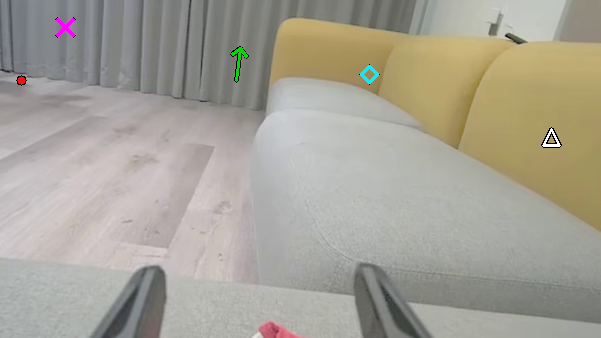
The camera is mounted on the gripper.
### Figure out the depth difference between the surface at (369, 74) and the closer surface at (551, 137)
About 1.64 m.

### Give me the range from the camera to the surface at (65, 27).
About 3.46 m.

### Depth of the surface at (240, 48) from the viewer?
About 3.61 m.

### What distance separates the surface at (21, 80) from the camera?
About 3.23 m.

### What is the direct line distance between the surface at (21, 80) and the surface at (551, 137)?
About 3.30 m.

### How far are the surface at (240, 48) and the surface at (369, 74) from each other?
About 1.19 m.

